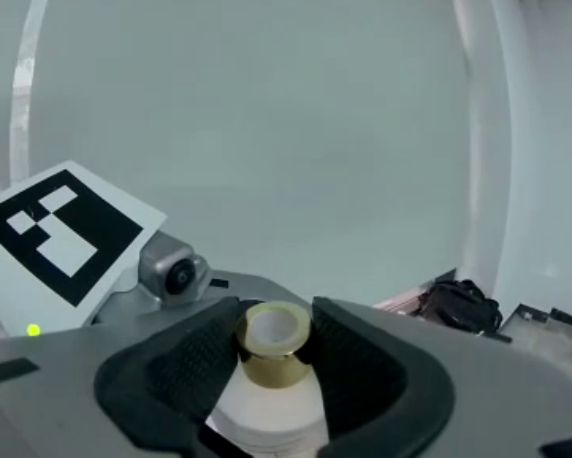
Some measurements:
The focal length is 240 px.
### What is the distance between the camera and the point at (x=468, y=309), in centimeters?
approximately 92.1 cm

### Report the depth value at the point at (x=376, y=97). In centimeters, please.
approximately 72.2 cm

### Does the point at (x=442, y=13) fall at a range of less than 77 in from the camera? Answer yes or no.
yes

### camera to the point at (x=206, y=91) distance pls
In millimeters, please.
approximately 511 mm

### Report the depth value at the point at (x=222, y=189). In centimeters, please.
approximately 59.4 cm

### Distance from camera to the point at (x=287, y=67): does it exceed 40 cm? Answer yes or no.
yes

